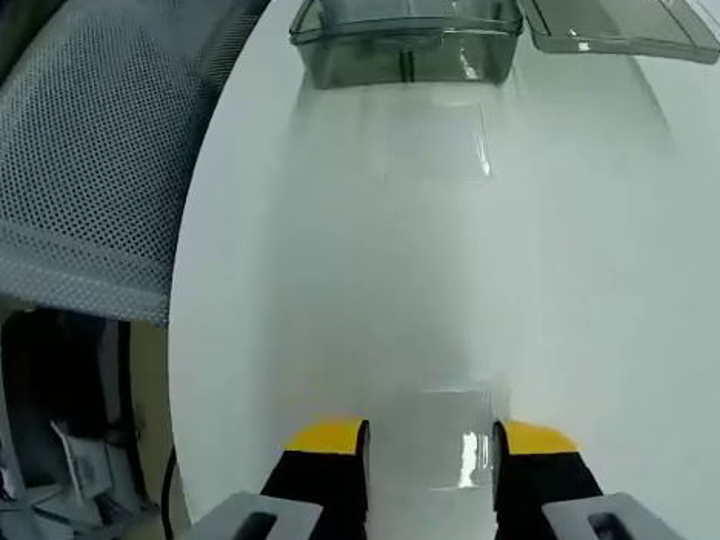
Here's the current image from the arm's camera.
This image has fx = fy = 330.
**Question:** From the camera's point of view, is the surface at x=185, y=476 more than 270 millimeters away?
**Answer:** no

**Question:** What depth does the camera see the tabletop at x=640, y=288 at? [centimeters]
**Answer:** 11.1 centimeters

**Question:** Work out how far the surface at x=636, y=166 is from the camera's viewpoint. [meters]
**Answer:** 0.124 meters

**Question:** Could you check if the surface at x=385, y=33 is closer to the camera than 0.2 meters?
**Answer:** yes

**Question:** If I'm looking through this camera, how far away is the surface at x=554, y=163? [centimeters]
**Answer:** 13.5 centimeters

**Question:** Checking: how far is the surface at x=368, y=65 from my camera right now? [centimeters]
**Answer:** 14.9 centimeters

